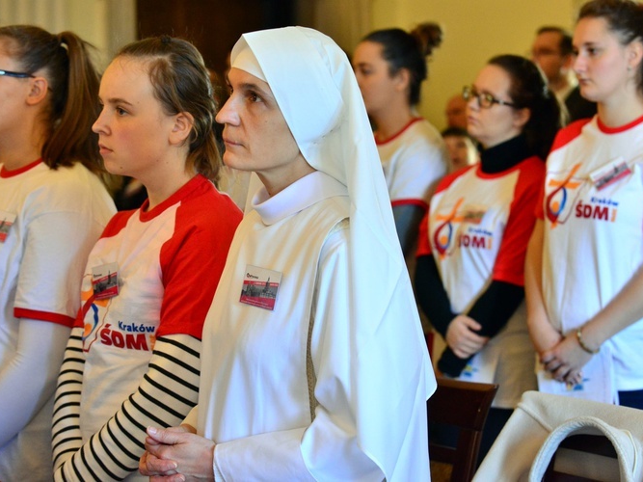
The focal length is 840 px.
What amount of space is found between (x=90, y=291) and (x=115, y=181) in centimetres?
63

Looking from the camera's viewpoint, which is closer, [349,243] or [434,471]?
[349,243]

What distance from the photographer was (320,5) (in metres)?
5.80

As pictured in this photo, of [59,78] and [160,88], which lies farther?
[59,78]

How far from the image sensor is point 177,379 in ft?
5.79

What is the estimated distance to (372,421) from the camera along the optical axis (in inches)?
55.7

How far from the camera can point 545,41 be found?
424 centimetres

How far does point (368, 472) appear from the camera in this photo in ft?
4.87

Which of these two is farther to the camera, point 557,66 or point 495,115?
point 557,66

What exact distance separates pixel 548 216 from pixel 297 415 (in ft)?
4.77

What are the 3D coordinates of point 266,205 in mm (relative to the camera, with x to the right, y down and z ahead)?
(-106, -68, 1619)

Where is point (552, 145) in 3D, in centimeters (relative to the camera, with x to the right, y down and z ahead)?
(80, -33, 292)

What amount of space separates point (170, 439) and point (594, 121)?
177 centimetres

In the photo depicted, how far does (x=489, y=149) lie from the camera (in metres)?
3.02

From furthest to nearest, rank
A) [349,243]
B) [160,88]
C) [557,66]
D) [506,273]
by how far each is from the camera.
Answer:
[557,66], [506,273], [160,88], [349,243]

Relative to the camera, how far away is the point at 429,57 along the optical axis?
3.71 m

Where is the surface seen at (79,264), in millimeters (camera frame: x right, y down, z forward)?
(-626, 61, 2169)

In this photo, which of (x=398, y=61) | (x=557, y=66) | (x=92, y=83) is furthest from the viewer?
(x=557, y=66)

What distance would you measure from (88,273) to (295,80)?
2.58ft

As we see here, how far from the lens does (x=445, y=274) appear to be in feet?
9.75

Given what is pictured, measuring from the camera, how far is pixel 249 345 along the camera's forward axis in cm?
155

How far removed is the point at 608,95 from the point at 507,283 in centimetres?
69

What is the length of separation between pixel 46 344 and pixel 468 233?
1471 millimetres
